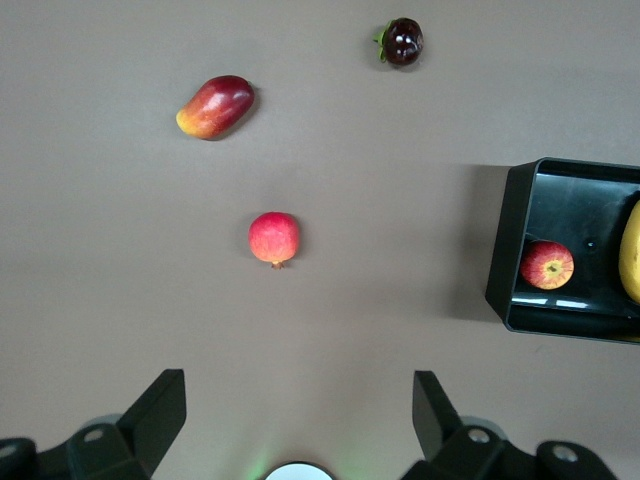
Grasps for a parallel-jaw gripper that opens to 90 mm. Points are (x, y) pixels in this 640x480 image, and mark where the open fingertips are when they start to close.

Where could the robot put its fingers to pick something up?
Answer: [[198, 86], [237, 130]]

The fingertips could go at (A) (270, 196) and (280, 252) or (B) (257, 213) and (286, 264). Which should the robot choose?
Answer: B

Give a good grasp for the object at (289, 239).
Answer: [[253, 216], [297, 256]]

